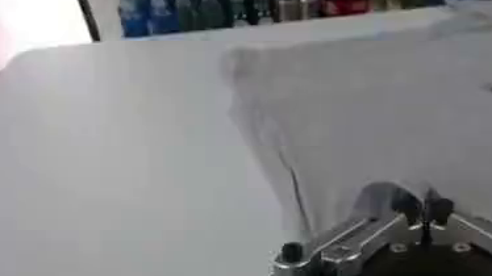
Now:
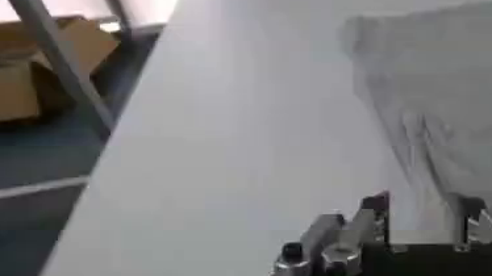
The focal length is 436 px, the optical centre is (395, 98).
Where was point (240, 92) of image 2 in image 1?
[69, 199]
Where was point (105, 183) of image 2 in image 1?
out of view
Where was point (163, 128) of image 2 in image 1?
out of view
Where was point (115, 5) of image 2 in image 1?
out of view
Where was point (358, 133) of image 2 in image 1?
[220, 255]
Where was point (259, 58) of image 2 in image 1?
[105, 148]
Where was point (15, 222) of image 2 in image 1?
out of view
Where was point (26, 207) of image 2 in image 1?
out of view
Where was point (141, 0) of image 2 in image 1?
out of view
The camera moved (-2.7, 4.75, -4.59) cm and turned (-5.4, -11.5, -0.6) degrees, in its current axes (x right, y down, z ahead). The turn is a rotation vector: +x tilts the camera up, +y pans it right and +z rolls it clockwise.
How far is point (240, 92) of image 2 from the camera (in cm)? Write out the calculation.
Same point in image 1: (69, 199)
Lens distortion: small
Without the rotation = (69, 199) rotated by (5.4, 11.5, 0.6) degrees = (192, 145)
Shift in y = 145 − 92 = 53 px
Pixels from centre = 145 − 98 = 47 px
Depth = (focal length × move down − pixels from centre × move ahead) ÷ shift = (436 × 4.75 − 47 × (-4.59)) ÷ 53 = (2071 − (-215.73)) ÷ 53 = 2286.73 ÷ 53 = 43.1 cm
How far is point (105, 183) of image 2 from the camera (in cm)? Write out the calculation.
Same point in image 1: out of view, so can't triangulate
Depth by eye ≈ 34.0 cm
